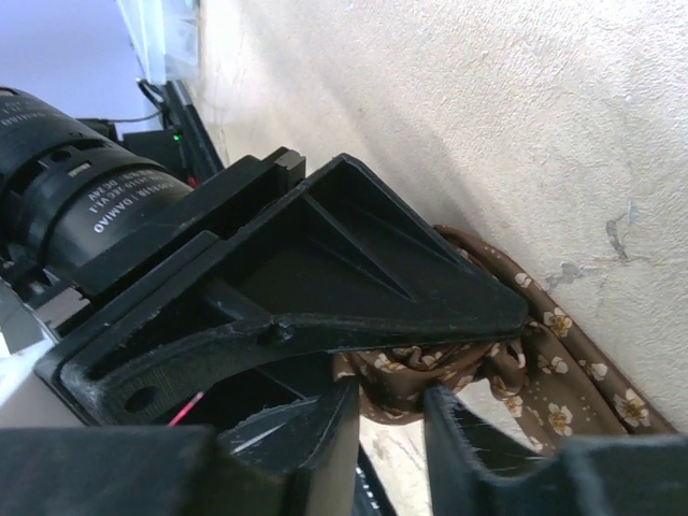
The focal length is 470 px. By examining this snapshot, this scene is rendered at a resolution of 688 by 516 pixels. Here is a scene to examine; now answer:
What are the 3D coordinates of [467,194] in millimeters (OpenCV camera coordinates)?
(46, -24, 169)

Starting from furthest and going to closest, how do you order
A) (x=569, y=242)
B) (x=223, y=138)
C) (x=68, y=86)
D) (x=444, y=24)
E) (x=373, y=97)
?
(x=68, y=86)
(x=223, y=138)
(x=373, y=97)
(x=444, y=24)
(x=569, y=242)

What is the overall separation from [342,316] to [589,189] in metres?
0.077

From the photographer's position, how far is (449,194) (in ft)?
0.586

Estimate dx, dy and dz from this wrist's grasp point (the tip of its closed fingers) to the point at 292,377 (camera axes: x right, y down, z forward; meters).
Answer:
(-0.032, 0.004, 0.019)

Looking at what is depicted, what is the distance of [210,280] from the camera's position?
0.126 metres

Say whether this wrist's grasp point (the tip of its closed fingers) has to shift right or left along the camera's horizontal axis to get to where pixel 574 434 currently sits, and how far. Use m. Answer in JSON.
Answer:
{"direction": "right", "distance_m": 0.060}

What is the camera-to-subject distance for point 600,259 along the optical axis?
0.125m

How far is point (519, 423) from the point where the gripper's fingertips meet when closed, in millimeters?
61

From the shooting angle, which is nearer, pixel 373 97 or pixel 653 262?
pixel 653 262

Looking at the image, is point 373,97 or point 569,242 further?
point 373,97

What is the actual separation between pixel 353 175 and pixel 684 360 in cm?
11.0

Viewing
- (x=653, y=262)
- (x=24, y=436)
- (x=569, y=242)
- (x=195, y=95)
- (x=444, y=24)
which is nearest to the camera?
(x=24, y=436)

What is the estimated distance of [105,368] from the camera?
4.26 inches

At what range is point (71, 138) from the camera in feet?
0.562

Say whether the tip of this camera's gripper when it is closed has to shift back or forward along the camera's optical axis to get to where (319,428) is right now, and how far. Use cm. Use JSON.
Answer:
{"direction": "back", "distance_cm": 5.2}

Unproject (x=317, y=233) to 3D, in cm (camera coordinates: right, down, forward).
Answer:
(-0.8, -0.8, 14.8)

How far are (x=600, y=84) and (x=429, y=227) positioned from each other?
64 mm

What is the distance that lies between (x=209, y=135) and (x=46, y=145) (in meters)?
0.352

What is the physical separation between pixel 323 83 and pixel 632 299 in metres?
0.188

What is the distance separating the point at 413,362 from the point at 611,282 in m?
0.064

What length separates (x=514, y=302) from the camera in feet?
0.470

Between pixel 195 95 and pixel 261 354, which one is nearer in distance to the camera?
pixel 261 354

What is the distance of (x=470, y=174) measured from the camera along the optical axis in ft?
0.542

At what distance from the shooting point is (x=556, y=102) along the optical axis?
0.416ft

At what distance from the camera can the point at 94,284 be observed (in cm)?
12.1

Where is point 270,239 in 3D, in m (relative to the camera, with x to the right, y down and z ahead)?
(-0.021, -0.005, 0.140)
